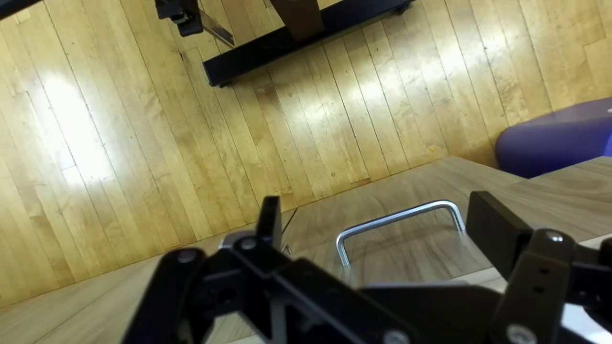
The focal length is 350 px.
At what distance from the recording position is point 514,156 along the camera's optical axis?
83.0cm

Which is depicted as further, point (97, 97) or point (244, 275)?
point (97, 97)

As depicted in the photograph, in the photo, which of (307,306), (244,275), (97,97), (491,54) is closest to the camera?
(307,306)

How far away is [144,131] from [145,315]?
43.82 inches

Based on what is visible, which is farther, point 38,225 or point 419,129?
point 38,225

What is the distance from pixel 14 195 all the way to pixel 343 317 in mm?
1470

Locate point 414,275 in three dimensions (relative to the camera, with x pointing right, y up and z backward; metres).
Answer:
(0.101, -0.099, -0.335)

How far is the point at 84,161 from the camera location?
1.12 m

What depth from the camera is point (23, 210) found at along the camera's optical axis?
1170mm

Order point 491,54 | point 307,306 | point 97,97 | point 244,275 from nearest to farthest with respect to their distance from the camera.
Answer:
point 307,306 → point 244,275 → point 491,54 → point 97,97

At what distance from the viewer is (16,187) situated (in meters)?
1.16

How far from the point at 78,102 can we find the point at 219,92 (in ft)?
1.51

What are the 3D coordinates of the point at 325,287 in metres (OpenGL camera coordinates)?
(0.004, -0.029, -0.089)

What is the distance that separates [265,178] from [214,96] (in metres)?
0.29

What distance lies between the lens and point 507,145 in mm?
879

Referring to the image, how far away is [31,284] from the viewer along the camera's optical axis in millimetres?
1200

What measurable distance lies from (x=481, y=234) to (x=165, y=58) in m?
1.09

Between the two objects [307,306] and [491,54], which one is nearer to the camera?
[307,306]

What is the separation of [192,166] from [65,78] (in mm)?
486

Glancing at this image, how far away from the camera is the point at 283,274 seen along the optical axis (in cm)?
9.4

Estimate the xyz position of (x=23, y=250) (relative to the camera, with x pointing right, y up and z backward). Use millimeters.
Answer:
(-963, -265, -1188)

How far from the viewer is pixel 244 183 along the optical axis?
1063 mm

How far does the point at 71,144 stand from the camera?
1119 mm
